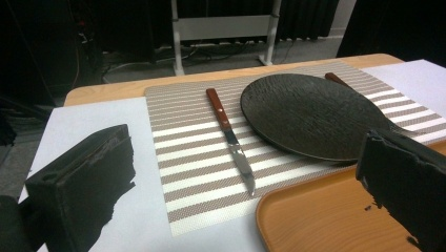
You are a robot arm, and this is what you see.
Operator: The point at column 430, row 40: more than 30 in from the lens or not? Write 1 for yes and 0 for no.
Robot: 1
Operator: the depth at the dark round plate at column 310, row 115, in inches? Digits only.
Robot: 13.7
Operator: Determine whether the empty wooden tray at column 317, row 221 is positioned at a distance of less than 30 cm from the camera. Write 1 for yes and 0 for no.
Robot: 1
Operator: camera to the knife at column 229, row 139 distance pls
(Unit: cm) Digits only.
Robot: 29.9
